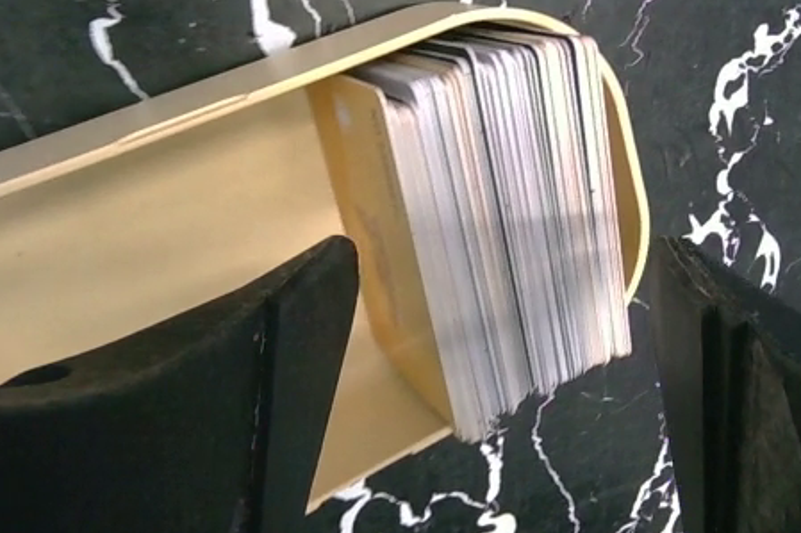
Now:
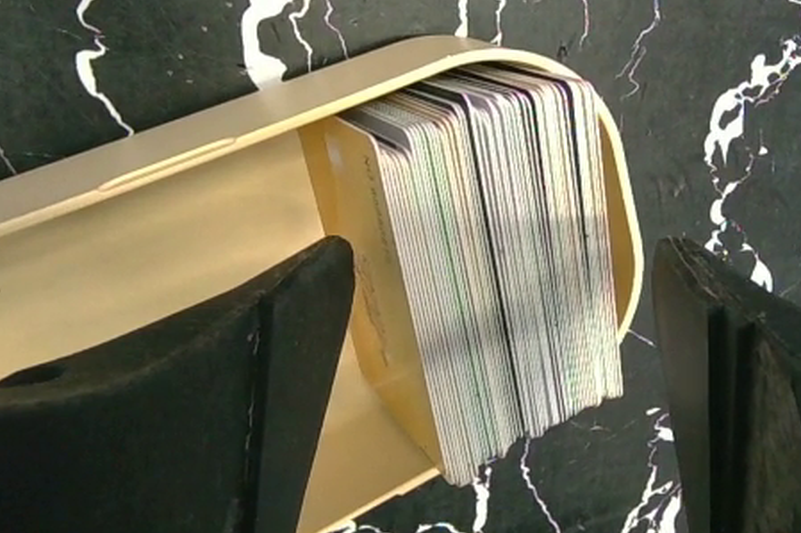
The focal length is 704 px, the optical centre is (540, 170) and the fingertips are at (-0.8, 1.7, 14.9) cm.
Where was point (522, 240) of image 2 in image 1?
[529, 196]
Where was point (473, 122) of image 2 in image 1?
[478, 75]
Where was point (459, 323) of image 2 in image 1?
[469, 285]
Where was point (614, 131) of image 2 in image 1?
[618, 91]
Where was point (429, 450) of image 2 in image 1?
[441, 410]
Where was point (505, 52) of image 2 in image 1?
[509, 11]
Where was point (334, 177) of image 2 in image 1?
[343, 136]
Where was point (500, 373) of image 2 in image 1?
[509, 333]
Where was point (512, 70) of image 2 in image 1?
[516, 30]
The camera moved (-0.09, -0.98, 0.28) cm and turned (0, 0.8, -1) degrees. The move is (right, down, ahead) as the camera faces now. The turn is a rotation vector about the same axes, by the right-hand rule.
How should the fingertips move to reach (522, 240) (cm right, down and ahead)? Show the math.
In image 1: (529, 196)
Lens distortion: small
With the camera's turn undone = (529, 196) rotated by (0, -0.8, 1) degrees = (519, 196)
Parallax in y = 196 - 240 = -44 px
Pixels from centre = 196 - 170 = 26 px
Depth = (focal length × move down - pixels from centre × move ahead) / parallax = (704 × (-0.98) - 26 × 0.28) / (-44) = (-689.92 - 7.28) / (-44) = -697.2 / (-44) = 15.8 cm
Right of the camera = (x - centre x) × depth / focal length = (522 - 540) × 15.8 / 704 = -0.4 cm
Down from the camera = (y - centre y) × depth / focal length = (240 - 170) × 15.8 / 704 = 1.6 cm
Offset = (right, down, depth) - fingertips = (-0.4, 1.6, 15.8) - (-0.8, 1.7, 14.9) = (0.4, -0.1, 0.9) cm
Would the fingertips close on that exact spot? maybe
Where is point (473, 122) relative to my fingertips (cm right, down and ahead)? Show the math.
In image 1: (478, 75)
Lens distortion: small
With the camera's turn undone = (478, 75) rotated by (0, -0.8, 1) degrees = (470, 74)
Parallax in y = 74 - 122 = -48 px
Pixels from centre = 74 - 170 = -96 px
Depth = (focal length × move down - pixels from centre × move ahead) / parallax = (704 × (-0.98) - (-96) × 0.28) / (-48) = (-689.92 - (-26.88)) / (-48) = -663.04 / (-48) = 13.8 cm
Right of the camera = (x - centre x) × depth / focal length = (473 - 540) × 13.8 / 704 = -1.3 cm
Down from the camera = (y - centre y) × depth / focal length = (122 - 170) × 13.8 / 704 = -0.9 cm
Offset = (right, down, depth) - fingertips = (-1.3, -0.9, 13.8) - (-0.8, 1.7, 14.9) = (-0.5, -2.6, -1.1) cm
Would the fingertips close on that exact spot? no
